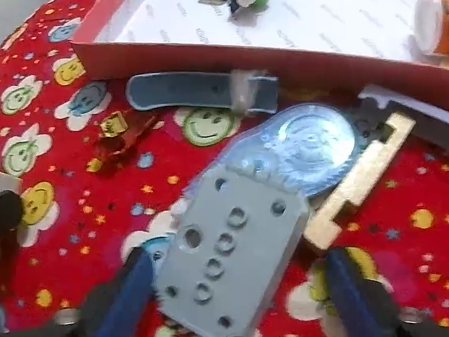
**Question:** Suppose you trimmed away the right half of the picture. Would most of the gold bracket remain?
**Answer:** No

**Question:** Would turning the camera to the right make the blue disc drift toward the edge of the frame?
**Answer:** No

